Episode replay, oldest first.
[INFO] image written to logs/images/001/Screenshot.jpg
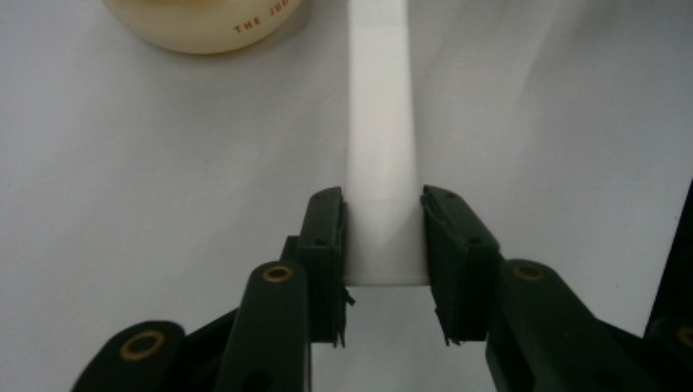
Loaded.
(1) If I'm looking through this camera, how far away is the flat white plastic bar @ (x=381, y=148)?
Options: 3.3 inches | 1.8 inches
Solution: 3.3 inches
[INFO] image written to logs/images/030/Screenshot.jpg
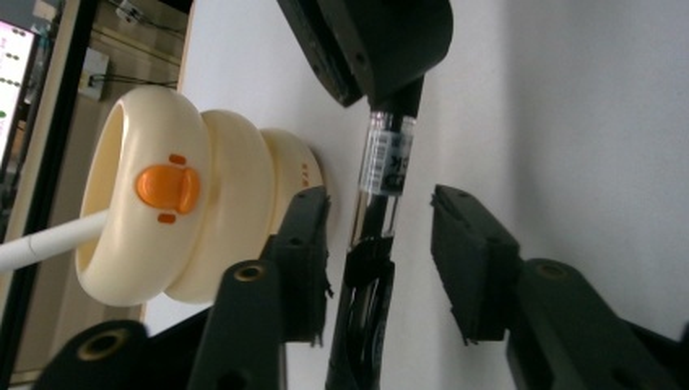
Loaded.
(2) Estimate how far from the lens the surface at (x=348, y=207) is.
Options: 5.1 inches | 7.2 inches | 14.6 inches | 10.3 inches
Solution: 7.2 inches
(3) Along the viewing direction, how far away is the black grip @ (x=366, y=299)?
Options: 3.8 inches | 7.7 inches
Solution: 3.8 inches
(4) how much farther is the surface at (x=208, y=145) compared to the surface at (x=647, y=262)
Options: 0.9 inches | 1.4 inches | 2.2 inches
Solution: 2.2 inches
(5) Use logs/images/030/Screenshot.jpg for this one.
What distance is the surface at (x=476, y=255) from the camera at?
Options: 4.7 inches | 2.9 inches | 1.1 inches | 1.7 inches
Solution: 2.9 inches
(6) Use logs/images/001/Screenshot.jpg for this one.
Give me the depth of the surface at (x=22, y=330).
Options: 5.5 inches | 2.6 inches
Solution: 5.5 inches
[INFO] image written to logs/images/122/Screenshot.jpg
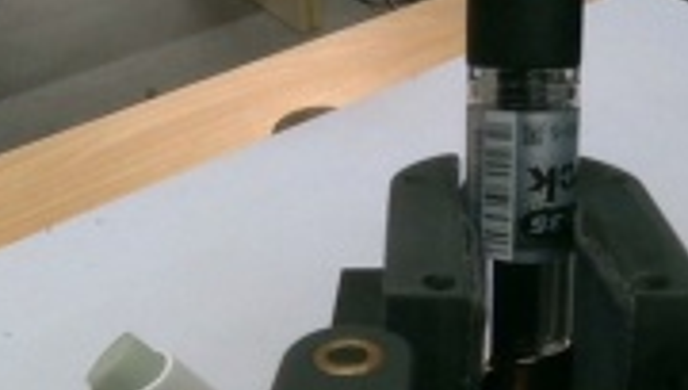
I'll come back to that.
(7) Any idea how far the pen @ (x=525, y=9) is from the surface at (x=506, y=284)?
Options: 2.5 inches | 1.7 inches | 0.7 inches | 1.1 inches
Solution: 1.1 inches
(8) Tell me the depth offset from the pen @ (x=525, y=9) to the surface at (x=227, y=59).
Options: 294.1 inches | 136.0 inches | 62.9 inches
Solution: 62.9 inches
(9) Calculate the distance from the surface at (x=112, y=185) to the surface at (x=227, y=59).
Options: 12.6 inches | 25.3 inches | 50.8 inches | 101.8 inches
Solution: 50.8 inches
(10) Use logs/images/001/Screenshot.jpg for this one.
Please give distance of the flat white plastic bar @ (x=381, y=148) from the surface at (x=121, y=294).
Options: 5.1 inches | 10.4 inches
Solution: 5.1 inches
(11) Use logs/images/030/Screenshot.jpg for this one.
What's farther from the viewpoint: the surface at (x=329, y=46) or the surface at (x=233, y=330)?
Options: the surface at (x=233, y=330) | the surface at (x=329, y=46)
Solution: the surface at (x=329, y=46)
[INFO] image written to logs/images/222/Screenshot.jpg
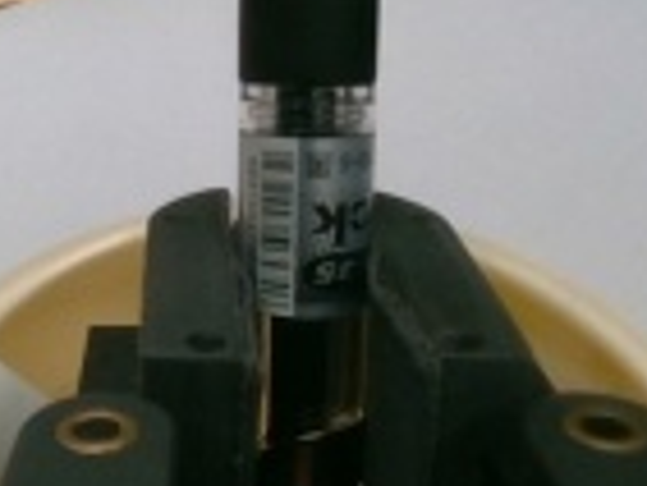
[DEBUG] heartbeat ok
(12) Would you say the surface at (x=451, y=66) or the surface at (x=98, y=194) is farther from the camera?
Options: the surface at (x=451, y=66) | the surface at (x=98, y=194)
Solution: the surface at (x=451, y=66)
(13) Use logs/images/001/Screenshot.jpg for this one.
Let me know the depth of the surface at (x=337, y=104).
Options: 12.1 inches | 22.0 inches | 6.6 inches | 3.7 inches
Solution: 6.6 inches
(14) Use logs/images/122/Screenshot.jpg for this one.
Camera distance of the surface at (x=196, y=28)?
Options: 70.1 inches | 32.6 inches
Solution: 70.1 inches
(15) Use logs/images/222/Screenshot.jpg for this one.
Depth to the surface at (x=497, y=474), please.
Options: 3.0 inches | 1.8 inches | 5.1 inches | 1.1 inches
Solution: 3.0 inches
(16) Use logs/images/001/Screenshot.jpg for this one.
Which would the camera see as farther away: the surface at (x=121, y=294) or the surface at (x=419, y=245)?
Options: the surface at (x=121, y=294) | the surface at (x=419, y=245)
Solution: the surface at (x=121, y=294)
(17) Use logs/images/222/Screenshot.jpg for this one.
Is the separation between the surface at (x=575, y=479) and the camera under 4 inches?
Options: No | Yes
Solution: Yes
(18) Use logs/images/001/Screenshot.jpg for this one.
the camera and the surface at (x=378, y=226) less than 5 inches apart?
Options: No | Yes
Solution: Yes
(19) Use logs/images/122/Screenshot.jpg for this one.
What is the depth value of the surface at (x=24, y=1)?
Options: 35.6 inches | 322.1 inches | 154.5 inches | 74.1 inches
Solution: 74.1 inches
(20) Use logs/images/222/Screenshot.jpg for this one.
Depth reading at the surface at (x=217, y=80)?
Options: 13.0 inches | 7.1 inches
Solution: 13.0 inches
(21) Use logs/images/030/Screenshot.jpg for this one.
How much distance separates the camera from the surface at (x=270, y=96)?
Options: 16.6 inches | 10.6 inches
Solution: 10.6 inches
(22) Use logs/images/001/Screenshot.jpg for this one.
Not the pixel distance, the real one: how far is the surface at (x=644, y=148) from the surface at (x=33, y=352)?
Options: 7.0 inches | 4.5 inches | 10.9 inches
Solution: 10.9 inches
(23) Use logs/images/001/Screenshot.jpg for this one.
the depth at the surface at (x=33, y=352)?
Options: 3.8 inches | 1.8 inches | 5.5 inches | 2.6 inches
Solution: 5.5 inches
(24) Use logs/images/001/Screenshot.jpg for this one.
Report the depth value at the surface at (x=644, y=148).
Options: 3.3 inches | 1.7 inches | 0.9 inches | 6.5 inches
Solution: 6.5 inches
